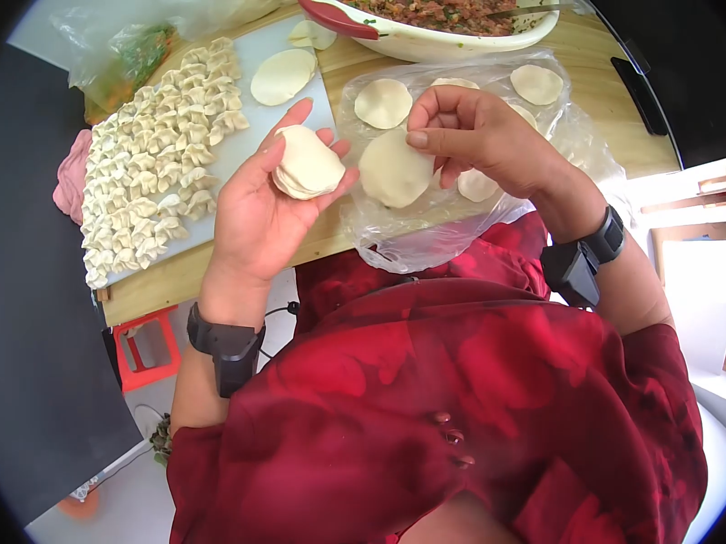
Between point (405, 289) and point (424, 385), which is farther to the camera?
point (405, 289)

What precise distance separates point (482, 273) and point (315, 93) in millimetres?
308

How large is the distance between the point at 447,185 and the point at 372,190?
0.218 ft

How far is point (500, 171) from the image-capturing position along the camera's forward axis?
0.550 feet

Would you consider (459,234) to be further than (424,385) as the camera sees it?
Yes

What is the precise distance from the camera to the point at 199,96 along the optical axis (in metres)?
0.265

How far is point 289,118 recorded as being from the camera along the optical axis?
21.8 centimetres

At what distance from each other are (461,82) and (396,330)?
291 millimetres

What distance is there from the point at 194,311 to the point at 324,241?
0.153 metres

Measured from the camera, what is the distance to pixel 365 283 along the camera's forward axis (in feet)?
1.159

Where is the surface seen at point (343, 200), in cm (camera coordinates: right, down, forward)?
(-2.0, -7.5, 28.7)

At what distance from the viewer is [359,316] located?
0.240m

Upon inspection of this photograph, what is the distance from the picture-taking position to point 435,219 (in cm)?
27.0

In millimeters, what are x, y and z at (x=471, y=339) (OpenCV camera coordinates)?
(68, 43, 162)

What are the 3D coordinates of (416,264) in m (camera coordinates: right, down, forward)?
(0.045, -0.006, 0.230)

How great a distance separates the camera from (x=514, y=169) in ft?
0.531

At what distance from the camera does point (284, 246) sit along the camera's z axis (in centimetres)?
22.0

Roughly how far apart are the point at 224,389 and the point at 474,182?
1.025 feet

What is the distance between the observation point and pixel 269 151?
0.181m

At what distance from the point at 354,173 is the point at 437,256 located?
0.348ft
